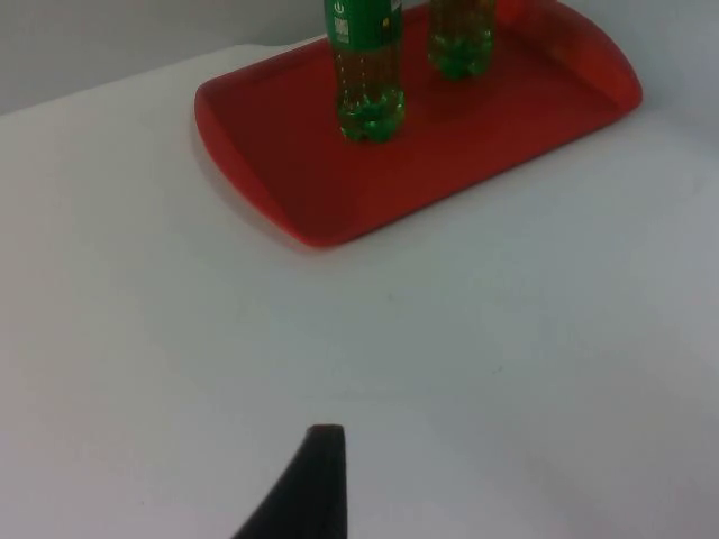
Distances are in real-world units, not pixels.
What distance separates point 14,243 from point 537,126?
45.5cm

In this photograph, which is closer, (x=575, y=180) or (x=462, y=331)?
(x=462, y=331)

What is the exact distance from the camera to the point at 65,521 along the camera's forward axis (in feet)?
1.347

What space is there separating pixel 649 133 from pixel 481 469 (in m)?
0.361

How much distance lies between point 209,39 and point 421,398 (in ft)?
1.533

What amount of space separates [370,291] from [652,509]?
232mm

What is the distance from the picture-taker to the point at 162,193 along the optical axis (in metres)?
0.595

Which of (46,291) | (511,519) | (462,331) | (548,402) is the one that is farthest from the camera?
(46,291)

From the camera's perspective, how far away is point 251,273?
530mm

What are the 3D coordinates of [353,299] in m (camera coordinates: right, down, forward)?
(-0.008, 0.013, 0.508)

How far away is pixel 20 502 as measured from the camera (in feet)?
1.376

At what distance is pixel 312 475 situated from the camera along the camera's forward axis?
93 mm

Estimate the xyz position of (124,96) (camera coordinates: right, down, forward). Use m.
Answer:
(-0.239, -0.186, 0.692)

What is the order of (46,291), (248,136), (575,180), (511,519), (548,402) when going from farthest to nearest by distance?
1. (248,136)
2. (575,180)
3. (46,291)
4. (548,402)
5. (511,519)

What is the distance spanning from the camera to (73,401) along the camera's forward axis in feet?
1.522

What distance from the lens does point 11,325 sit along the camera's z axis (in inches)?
20.04

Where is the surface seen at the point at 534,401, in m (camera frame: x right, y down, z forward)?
(0.110, 0.077, 0.445)

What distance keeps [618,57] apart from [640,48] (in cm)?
7.6

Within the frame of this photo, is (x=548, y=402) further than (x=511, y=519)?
Yes

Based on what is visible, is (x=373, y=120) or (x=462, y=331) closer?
(x=462, y=331)

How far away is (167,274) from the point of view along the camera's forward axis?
0.533m

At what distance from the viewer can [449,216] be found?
1.834 feet
